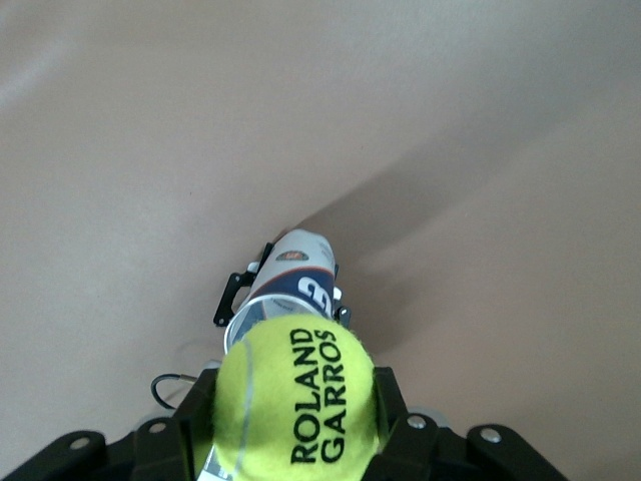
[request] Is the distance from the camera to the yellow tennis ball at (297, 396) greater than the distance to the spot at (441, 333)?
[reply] no
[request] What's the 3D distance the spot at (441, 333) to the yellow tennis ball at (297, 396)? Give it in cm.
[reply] 41.4 cm
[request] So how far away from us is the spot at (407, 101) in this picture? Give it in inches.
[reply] 16.0 in
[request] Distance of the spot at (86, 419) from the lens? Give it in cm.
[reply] 55.7 cm
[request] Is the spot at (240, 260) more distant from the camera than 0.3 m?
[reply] yes
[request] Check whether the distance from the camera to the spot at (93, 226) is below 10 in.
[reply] no
